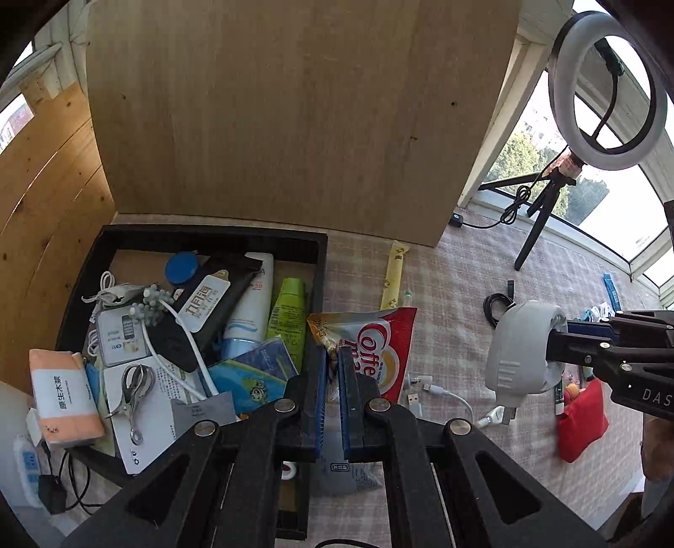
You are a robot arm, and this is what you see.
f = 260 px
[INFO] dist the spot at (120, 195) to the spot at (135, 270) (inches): 6.0
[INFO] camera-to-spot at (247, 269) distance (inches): 10.9
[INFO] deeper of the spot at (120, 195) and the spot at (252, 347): spot at (120, 195)
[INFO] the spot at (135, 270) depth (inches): 11.6
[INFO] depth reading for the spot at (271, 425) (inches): 2.8
